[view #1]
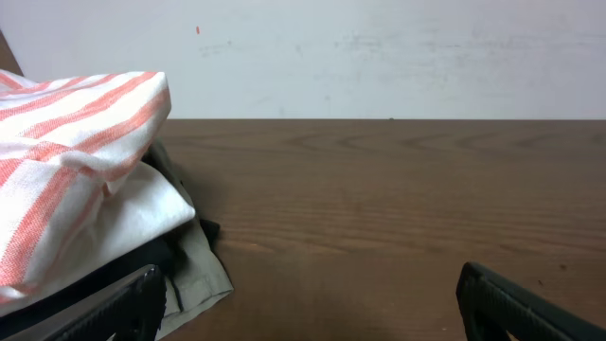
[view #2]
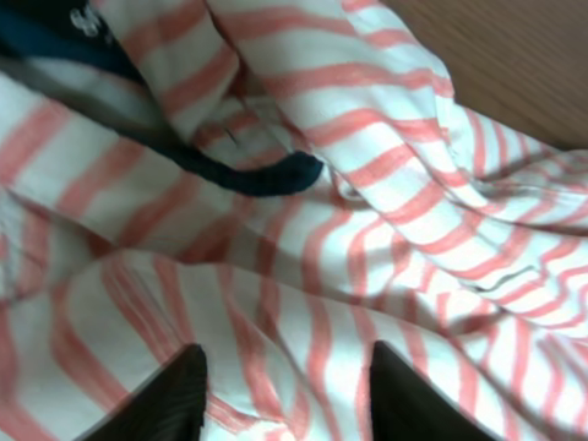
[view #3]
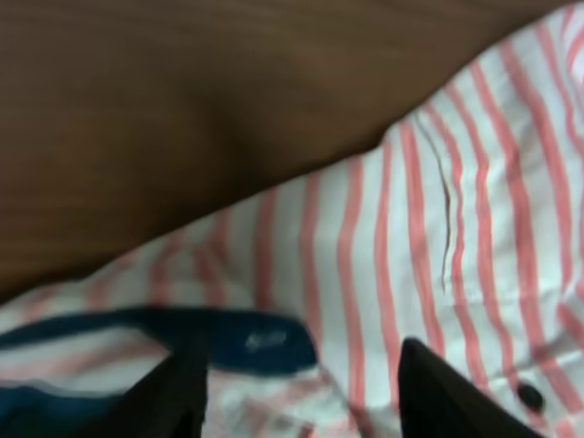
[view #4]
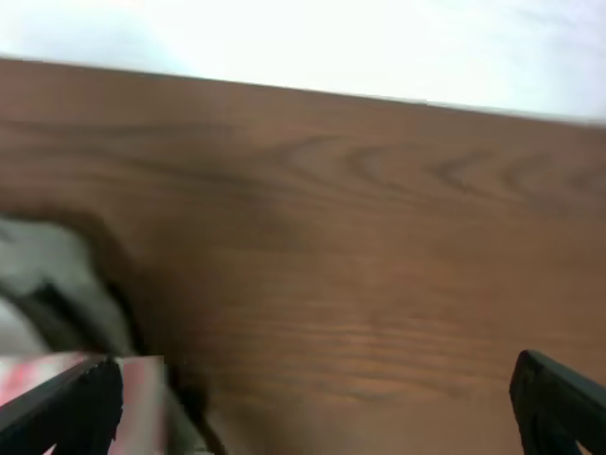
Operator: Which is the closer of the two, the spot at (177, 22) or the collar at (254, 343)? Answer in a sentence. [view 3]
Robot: Of the spot at (177, 22) and the collar at (254, 343), the shallower in depth is the collar at (254, 343).
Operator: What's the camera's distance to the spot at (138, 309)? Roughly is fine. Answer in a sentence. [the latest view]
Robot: The spot at (138, 309) has a depth from the camera of 14 in.
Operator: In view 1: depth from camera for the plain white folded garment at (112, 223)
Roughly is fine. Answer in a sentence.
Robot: Along the camera's viewing axis, the plain white folded garment at (112, 223) is 8 in out.
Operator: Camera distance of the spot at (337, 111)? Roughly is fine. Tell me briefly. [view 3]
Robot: The spot at (337, 111) sits 9 in from the camera.
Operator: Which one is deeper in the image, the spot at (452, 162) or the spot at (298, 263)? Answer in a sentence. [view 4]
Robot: Of the spot at (298, 263) and the spot at (452, 162), the one sitting further away is the spot at (452, 162).
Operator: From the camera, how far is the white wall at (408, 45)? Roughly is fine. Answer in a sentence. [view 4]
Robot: The camera is separated from the white wall at (408, 45) by 18 in.
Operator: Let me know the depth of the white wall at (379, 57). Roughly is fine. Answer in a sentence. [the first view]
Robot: The white wall at (379, 57) has a depth from the camera of 22 in.
